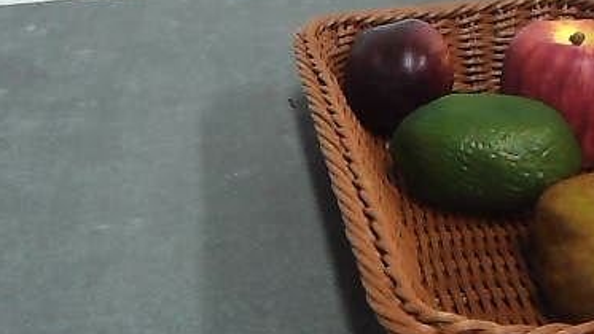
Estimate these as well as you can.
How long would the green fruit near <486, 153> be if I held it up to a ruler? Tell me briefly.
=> The overall length of the green fruit near <486, 153> works out to 0.085 meters.
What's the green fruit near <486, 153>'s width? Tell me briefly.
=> To grasp the green fruit near <486, 153>, the gripper must open about 0.054 meters.
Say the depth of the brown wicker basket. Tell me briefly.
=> In this image, the depth of the brown wicker basket is roughly 0.305 meters.
